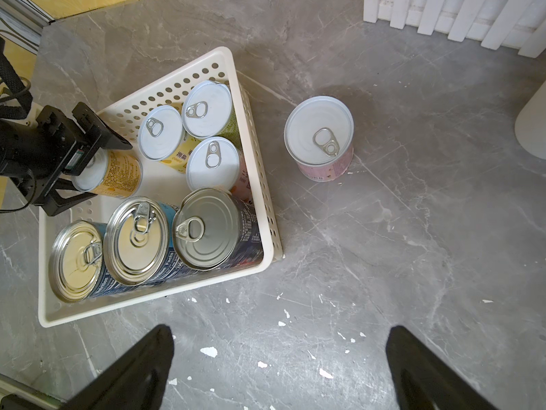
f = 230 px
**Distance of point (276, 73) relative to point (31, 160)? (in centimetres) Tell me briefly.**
roughly 32.5 centimeters

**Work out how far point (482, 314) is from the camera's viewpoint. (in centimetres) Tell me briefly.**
Estimated at 23.3 centimeters.

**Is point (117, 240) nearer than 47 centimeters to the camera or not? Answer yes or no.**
yes

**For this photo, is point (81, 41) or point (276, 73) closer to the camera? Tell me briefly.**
Point (276, 73) is closest.

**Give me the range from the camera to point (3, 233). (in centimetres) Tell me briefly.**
That's 48.9 centimeters.

